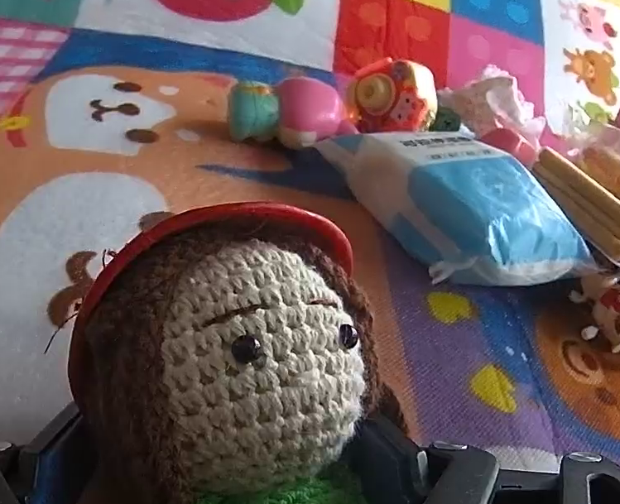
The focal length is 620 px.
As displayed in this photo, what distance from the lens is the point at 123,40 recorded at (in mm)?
414

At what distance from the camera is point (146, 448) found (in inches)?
4.16

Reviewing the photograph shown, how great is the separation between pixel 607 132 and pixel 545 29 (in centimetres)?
25.3

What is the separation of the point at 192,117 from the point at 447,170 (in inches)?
5.72

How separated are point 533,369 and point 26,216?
0.211 metres

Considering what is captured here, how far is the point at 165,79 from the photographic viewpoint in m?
0.364

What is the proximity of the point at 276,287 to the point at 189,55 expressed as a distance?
1.098 ft

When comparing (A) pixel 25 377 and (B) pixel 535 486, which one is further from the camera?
(A) pixel 25 377

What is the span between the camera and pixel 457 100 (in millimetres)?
387

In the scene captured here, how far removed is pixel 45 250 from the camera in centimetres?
20.9

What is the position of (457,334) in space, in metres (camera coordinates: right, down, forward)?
(0.058, 0.032, 0.236)

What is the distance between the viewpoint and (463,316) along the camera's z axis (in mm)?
247

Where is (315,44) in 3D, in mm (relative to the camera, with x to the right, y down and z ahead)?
(7, -161, 463)

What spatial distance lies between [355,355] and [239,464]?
0.106ft

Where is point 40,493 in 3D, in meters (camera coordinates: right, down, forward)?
(-0.043, 0.039, 0.087)

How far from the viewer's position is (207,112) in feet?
1.100

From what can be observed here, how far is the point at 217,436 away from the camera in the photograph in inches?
4.14

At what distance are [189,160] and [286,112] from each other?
0.056 m

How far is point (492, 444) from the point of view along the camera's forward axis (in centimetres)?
19.5

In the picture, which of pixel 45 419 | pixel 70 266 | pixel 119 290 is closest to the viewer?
pixel 119 290

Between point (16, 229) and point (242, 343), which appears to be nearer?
point (242, 343)

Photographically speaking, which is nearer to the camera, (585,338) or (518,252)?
(518,252)

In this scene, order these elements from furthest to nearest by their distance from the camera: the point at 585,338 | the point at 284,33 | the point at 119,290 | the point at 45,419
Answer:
1. the point at 284,33
2. the point at 585,338
3. the point at 45,419
4. the point at 119,290
